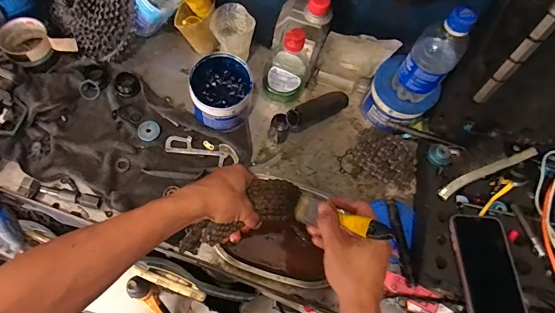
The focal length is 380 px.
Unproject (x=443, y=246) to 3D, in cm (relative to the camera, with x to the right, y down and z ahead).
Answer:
(24.4, 13.3, 57.7)

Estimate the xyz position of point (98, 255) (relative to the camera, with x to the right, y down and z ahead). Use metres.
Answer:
(-0.179, 0.098, 0.364)

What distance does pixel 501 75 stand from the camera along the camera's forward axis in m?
0.539

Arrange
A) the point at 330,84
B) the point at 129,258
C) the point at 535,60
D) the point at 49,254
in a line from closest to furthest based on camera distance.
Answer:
the point at 49,254 → the point at 129,258 → the point at 535,60 → the point at 330,84

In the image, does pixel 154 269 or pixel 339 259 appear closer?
pixel 339 259

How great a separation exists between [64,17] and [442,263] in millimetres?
727

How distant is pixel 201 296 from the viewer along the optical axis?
64.4 centimetres

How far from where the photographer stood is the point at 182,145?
639 millimetres

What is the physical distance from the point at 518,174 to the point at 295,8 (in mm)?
448

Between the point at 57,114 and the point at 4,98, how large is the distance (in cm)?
8.0

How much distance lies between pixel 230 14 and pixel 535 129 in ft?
1.777

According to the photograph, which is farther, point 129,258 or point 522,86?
point 522,86

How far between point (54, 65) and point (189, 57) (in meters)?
0.243

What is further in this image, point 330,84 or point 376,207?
point 330,84

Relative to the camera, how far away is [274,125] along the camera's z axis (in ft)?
2.115

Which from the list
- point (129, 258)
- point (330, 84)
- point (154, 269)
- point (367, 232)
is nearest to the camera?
point (129, 258)

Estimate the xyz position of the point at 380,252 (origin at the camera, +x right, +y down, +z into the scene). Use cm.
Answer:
(11.8, 11.1, 44.6)

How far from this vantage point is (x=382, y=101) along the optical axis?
0.640 metres

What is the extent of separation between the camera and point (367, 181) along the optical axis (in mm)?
663

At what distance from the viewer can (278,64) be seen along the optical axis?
0.634 meters

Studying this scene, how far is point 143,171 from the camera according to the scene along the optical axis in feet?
1.981

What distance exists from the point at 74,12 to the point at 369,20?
0.484m

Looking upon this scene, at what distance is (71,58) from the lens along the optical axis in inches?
26.71
